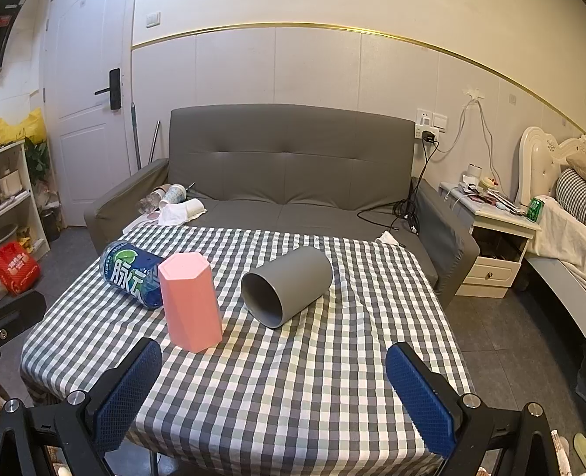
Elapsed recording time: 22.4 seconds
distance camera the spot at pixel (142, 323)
28.7 centimeters
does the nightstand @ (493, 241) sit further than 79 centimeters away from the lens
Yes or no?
Yes
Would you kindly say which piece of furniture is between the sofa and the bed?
A white bedside cabinet is between the sofa and the bed.
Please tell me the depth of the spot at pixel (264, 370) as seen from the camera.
25.2 centimeters
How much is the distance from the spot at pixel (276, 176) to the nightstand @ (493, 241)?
119.6 centimeters
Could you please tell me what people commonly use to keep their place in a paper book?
A bookmark.
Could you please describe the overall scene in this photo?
A table with a black and white checked cloth stands in a room, holding a few objects, with a grey sofa behind it. A white door is on the left, and a bedside cabinet and part of a bed are on the right. Parts of a gripper show at the lower edges of the view.
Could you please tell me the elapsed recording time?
The elapsed recording time is 22.4 seconds.
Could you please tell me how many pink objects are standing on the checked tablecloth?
There is one pink object standing on the tablecloth.
